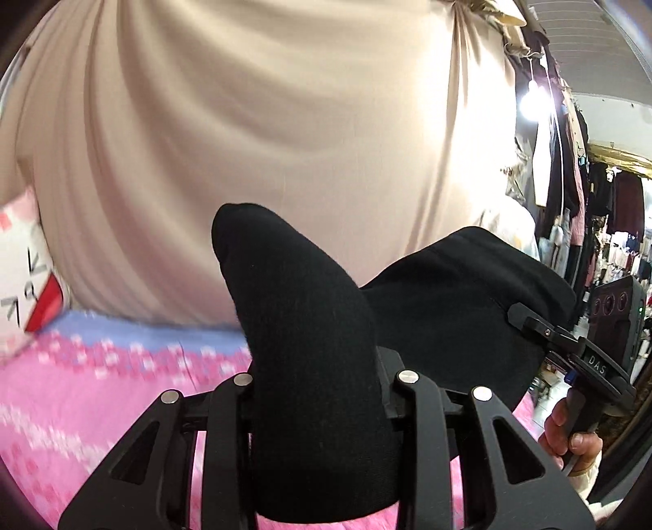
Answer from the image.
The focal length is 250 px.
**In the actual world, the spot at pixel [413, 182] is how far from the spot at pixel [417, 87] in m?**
~0.239 m.

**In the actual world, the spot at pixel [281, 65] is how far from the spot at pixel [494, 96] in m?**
~0.668 m.

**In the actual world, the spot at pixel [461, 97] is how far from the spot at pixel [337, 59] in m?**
~0.371 m.

